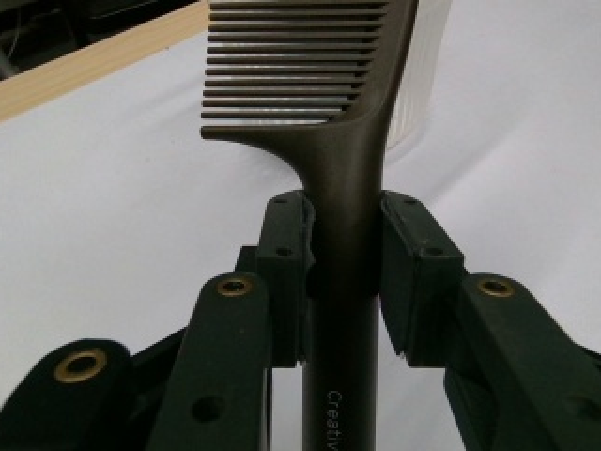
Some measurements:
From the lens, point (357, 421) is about 101 millimetres away.
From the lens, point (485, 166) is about 238 millimetres away.
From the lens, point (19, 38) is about 1540 millimetres away.
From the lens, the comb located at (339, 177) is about 99 millimetres away.
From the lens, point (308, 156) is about 99 millimetres away.
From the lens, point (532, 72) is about 299 millimetres away.
